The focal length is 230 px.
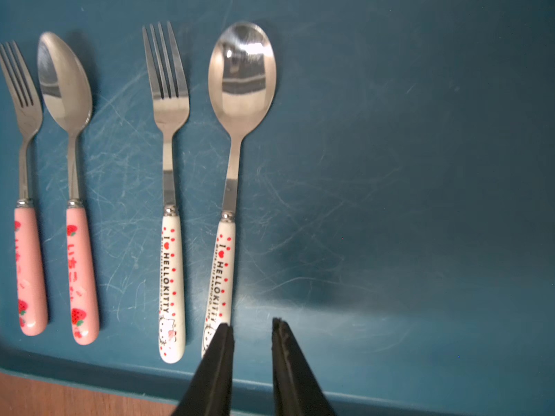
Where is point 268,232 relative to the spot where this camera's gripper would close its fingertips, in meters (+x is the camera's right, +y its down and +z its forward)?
(0.003, -0.036, 0.043)

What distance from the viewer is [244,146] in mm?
137

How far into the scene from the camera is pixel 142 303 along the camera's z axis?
14.6 centimetres

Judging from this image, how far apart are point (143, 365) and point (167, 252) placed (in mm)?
79

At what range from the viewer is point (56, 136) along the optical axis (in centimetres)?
14.5

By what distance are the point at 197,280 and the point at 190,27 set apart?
146 mm

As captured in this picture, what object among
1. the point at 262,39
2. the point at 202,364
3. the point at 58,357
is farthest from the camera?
the point at 58,357

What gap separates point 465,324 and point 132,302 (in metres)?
0.20

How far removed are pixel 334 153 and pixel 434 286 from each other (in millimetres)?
85

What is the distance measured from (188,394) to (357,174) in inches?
4.65

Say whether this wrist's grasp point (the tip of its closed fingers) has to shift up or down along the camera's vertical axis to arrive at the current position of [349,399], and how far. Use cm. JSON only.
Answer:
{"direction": "down", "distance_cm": 5.4}

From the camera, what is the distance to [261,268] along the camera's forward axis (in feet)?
0.46

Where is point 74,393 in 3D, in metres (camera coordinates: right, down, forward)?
(-0.147, 0.126, 0.157)

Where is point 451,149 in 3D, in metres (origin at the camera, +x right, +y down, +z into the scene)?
(0.090, -0.028, 0.131)

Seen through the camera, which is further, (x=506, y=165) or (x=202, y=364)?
(x=506, y=165)

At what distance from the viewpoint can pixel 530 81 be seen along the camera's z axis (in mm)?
128

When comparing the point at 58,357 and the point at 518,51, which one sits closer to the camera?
the point at 518,51

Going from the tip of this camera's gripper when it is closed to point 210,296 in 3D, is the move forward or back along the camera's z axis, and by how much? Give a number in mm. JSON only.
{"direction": "forward", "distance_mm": 40}

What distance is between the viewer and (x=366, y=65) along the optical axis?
0.13 m

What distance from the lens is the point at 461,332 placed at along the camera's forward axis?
135 millimetres

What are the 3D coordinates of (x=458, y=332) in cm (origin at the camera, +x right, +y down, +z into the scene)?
(9.5, 6.2, 13.5)

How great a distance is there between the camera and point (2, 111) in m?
0.15

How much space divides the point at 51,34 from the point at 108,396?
0.734ft

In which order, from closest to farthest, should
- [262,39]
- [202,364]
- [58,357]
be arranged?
[202,364]
[262,39]
[58,357]

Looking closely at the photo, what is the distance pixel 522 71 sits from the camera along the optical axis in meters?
0.13

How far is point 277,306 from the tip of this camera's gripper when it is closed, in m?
0.05
